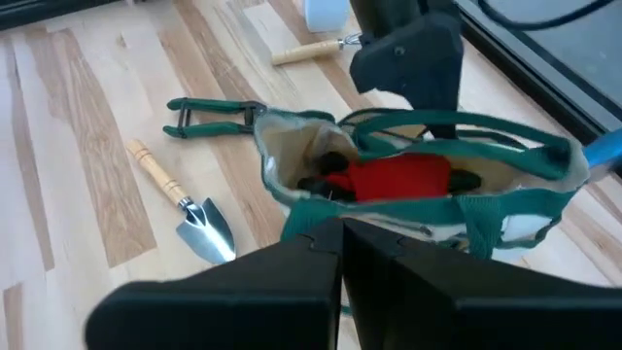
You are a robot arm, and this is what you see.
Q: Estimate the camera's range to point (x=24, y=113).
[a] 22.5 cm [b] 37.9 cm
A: b
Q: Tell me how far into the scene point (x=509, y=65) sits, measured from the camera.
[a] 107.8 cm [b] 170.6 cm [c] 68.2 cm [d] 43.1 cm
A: d
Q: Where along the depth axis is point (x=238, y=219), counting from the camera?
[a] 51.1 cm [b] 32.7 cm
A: b
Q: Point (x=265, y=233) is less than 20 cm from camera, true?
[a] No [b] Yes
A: a
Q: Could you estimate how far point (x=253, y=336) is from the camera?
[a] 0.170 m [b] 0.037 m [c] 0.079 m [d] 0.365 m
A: b
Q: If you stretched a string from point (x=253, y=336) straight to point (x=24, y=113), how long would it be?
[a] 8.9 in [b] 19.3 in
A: b
